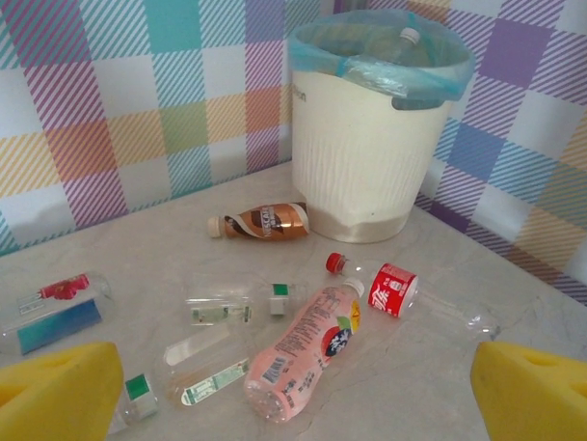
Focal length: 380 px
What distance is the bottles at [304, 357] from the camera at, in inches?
The distance between the lens and the bottles at [304, 357] is 16 inches.

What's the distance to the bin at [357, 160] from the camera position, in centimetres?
Measured from the camera, the bin at [357, 160] is 54 centimetres away.

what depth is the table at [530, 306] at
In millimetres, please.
From where the picture was taken, the table at [530, 306] is about 563 millimetres away.

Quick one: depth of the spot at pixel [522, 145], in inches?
From where the picture was taken, the spot at pixel [522, 145] is about 25 inches away.

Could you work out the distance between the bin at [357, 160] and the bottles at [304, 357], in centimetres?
The distance of the bin at [357, 160] from the bottles at [304, 357] is about 28 centimetres.

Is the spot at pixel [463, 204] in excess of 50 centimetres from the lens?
Yes.

